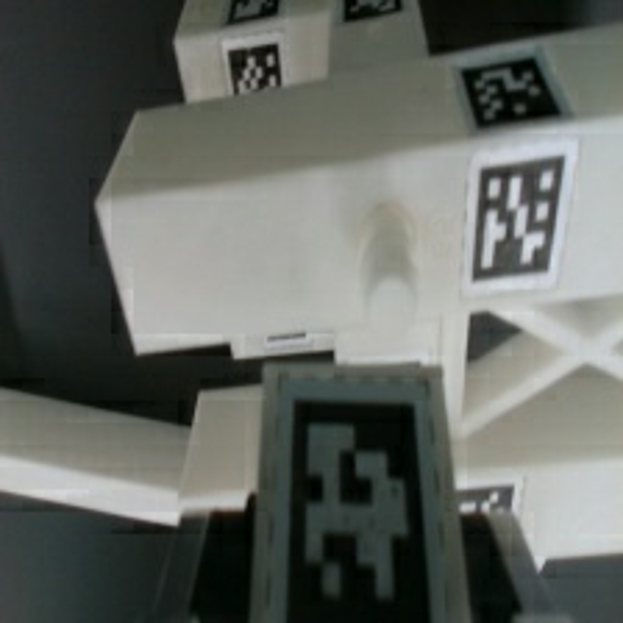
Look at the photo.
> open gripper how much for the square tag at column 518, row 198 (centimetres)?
2.4 cm.
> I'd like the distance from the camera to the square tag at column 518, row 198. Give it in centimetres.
10.8 cm.
